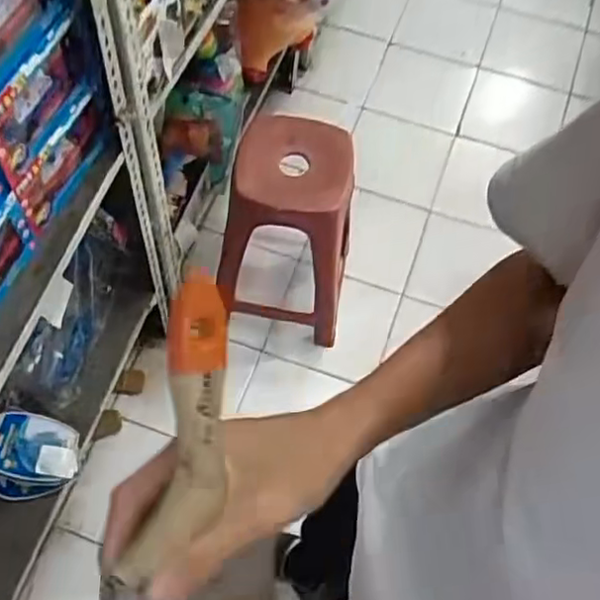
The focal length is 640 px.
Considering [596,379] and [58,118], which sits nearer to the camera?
[596,379]

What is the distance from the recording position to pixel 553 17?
2405mm

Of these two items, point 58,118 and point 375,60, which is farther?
point 375,60

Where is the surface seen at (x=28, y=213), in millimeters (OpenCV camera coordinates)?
(-398, -124, 928)

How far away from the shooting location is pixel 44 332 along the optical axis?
4.150 feet

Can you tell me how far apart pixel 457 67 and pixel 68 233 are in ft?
5.445

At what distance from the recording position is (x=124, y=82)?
3.233ft

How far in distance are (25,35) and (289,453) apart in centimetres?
71.7

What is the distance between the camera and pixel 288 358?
1694 millimetres

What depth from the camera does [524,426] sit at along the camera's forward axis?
1.007 ft

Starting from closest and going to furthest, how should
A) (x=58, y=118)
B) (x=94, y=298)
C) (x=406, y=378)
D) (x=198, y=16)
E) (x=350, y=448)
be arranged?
(x=350, y=448), (x=406, y=378), (x=58, y=118), (x=198, y=16), (x=94, y=298)

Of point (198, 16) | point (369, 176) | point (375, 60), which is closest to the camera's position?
point (198, 16)

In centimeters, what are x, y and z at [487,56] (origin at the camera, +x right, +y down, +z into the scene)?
(60.4, -77.8, 226.1)

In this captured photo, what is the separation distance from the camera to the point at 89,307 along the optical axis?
135.1 centimetres

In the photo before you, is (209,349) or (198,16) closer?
(209,349)

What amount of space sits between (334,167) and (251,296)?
1.877ft

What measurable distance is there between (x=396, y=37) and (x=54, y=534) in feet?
6.192

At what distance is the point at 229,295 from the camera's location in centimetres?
147.6

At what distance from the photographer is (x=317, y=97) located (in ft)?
7.026

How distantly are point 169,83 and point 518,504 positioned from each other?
3.157 ft

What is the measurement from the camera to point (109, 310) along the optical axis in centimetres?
139.8

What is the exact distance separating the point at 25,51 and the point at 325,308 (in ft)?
3.351

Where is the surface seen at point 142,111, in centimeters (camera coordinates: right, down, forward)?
(-25.7, -29.8, 105.8)
